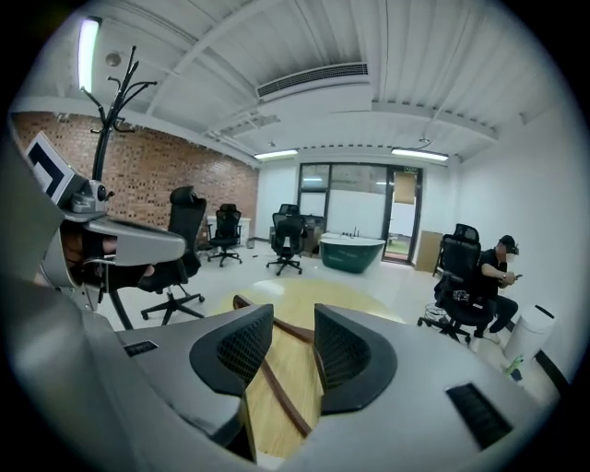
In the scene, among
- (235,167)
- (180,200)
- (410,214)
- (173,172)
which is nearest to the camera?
(180,200)

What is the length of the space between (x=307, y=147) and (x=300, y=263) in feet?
18.439

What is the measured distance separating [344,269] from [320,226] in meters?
3.106

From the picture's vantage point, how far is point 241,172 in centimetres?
698.1

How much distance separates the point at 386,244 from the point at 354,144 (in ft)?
16.312

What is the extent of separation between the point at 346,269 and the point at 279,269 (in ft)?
7.839

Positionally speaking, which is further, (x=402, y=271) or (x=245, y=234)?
(x=245, y=234)

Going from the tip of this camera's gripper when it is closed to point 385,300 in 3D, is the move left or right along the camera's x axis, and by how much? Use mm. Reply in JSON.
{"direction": "right", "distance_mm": 2395}

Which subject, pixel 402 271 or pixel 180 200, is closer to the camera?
pixel 180 200

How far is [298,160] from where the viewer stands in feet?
23.623

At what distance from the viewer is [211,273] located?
12.208ft

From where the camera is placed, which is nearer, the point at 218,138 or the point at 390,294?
the point at 390,294

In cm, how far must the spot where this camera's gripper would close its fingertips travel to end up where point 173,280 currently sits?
205.7

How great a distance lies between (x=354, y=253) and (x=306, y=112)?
458.6cm

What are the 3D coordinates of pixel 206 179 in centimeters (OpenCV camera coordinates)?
(-364.8, -239.3, 516.4)

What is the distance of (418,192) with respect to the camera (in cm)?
496.7

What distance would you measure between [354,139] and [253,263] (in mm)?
6556

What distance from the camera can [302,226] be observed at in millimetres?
3923

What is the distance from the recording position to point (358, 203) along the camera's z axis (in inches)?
254.14

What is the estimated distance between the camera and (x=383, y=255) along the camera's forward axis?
6.063 metres

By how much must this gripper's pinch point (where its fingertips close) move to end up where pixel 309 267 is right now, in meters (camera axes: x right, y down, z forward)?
(0.642, 1.118, 4.794)

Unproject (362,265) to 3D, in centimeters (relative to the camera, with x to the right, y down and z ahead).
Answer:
(244.1, 102.2, 441.8)

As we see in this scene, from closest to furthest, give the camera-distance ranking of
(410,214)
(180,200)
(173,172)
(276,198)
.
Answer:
1. (180,200)
2. (173,172)
3. (410,214)
4. (276,198)

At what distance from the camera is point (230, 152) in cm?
589.1

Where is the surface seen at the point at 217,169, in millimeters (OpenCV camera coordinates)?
(-3385, -3012, 5545)

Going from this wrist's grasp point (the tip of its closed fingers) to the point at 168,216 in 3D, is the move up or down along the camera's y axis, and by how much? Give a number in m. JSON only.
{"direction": "up", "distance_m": 0.735}

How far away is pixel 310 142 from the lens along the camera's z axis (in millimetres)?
5802
